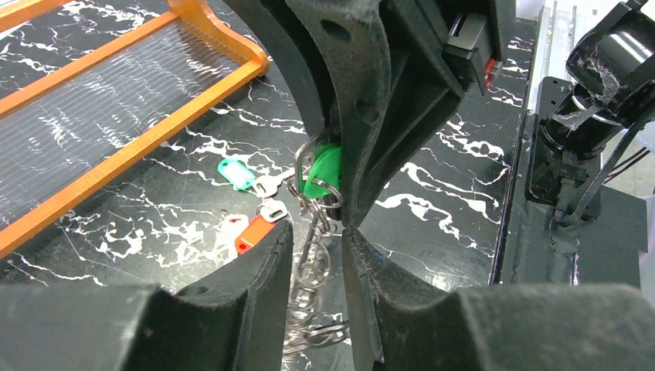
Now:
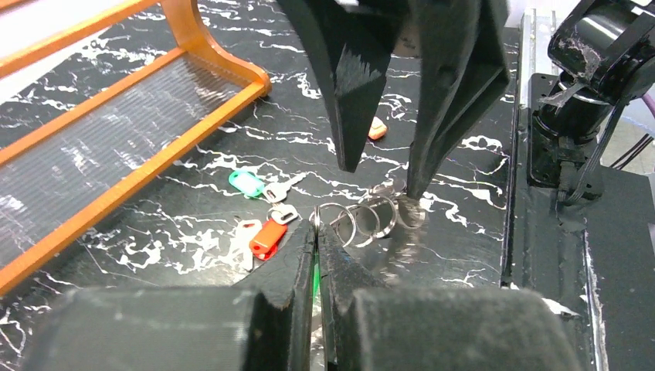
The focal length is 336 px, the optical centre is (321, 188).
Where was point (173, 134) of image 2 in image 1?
[161, 112]
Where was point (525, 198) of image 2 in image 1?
[521, 213]
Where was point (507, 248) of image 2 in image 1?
[497, 265]
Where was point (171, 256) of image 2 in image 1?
[154, 248]
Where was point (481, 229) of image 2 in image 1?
[473, 244]
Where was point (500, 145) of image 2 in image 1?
[502, 153]
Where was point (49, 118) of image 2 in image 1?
[25, 80]
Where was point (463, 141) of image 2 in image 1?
[463, 147]
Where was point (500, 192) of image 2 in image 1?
[496, 204]
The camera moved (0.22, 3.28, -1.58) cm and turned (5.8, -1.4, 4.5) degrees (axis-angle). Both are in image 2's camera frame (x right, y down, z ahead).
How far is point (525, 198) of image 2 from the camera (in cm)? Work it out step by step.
In image 1: (521, 213)
Lens distortion: small
With the camera's turn undone = (521, 213) rotated by (-5.8, 1.4, -4.5) degrees = (537, 232)
Parallax in y = 232 - 198 = 34 px
Pixels from centre = 232 - 188 = 44 px
Depth = (focal length · move down - pixels from centre · move ahead) / parallax = (336 · 3.28 - 44 · (-1.58)) / 34 = (1102.08 - (-69.52)) / 34 = 1171.6 / 34 = 34.5 cm
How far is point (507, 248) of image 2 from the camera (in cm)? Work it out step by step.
In image 1: (497, 265)
Lens distortion: small
With the camera's turn undone = (497, 265) rotated by (-5.8, 1.4, -4.5) degrees = (520, 288)
Parallax in y = 288 - 248 = 40 px
Pixels from centre = 288 - 188 = 100 px
Depth = (focal length · move down - pixels from centre · move ahead) / parallax = (336 · 3.28 - 100 · (-1.58)) / 40 = (1102.08 - (-158)) / 40 = 1260.08 / 40 = 31.5 cm
